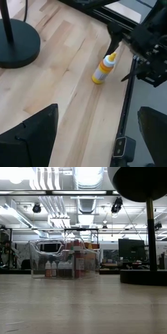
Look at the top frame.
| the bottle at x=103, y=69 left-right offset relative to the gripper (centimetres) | right 3.2 |
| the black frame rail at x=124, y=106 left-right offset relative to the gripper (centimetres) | right 9.6 |
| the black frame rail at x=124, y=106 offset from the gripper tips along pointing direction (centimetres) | 27.9 |
